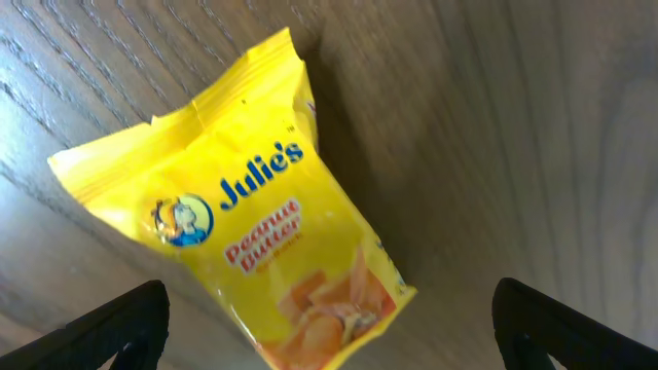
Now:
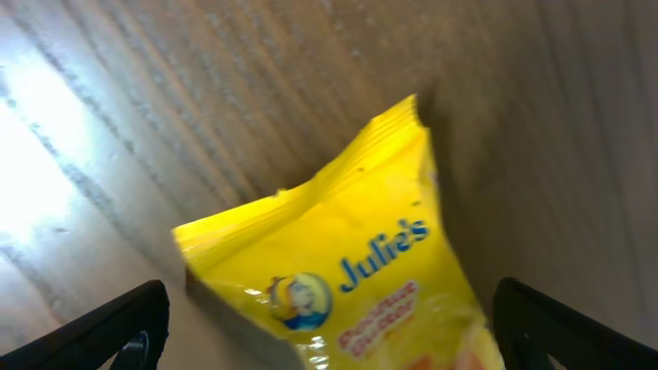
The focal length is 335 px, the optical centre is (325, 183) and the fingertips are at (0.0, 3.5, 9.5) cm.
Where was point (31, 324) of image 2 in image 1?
out of view
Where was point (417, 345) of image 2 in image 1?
[310, 261]
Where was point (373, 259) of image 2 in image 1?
[252, 179]
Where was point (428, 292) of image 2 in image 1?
[310, 211]
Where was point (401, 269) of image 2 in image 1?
[280, 188]
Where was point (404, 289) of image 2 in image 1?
[286, 207]
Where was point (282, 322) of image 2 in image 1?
[168, 241]
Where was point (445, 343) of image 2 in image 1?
[338, 259]
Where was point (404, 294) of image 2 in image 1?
[287, 212]
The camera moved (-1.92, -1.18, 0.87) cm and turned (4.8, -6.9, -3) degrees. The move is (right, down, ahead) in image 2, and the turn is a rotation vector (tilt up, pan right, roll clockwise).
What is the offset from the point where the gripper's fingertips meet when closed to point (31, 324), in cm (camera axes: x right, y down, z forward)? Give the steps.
Same point in image 1: out of view, so can't triangulate
Depth by eye ≈ 10.3 cm
Right of the camera ≈ -9.2 cm
Down from the camera ≈ 4.4 cm
From the fingertips = (right, down, depth) - fingertips = (-9.2, 4.4, 10.3) - (0.0, 3.5, 9.5) = (-9.2, 0.9, 0.8) cm
Would the fingertips close on that exact spot? no
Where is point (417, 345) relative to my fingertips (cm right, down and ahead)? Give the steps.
Same point in image 1: (310, 261)
Lens distortion: small
With the camera's turn undone = (310, 261) rotated by (-4.8, 6.9, 3) degrees = (346, 292)
Shift in x = 346 - 417 = -71 px
Pixels from centre = 346 - 325 = 21 px
Depth = (focal length · move right - pixels from centre · move ahead) / shift = (335 · (-1.92) - 21 · 0.87) / (-71) = (-643.2 - 18.27) / (-71) = -661.47 / (-71) = 9.3 cm
Right of the camera = (x - centre x) · depth / focal length = (417 - 325) · 9.3 / 335 = 2.6 cm
Down from the camera = (y - centre y) · depth / focal length = (345 - 183) · 9.3 / 335 = 4.5 cm
From the fingertips = (right, down, depth) - fingertips = (2.6, 4.5, 9.3) - (0.0, 3.5, 9.5) = (2.6, 1.0, -0.2) cm
Would the fingertips close on that exact spot? maybe
